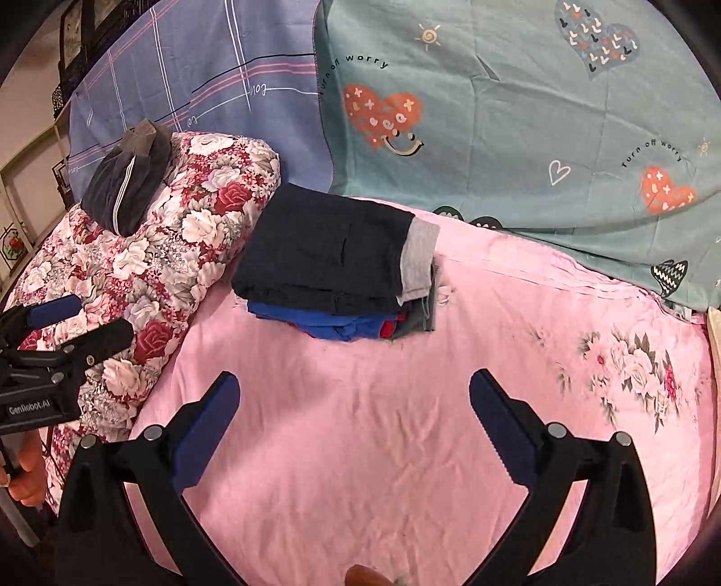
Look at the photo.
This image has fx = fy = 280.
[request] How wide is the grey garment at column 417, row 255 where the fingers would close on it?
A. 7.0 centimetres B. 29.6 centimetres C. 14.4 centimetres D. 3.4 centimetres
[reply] D
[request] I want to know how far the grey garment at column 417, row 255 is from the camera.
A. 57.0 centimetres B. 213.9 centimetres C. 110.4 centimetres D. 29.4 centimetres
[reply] D
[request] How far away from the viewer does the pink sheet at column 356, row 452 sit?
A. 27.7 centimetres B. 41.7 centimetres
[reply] A
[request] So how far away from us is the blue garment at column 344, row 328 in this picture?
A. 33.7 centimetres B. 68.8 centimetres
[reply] A
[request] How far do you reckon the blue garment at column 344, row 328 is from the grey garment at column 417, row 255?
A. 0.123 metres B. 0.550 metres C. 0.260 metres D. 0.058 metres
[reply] A
